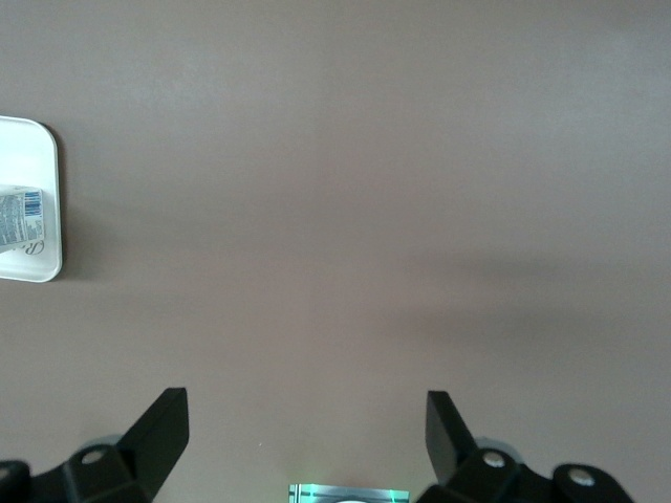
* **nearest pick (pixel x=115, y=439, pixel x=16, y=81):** pixel x=16, y=81
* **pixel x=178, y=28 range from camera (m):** 0.491
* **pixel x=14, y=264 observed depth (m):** 0.563
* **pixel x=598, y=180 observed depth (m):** 0.521
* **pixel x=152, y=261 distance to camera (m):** 0.563
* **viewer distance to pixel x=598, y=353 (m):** 0.577
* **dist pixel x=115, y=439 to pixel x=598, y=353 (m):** 0.739
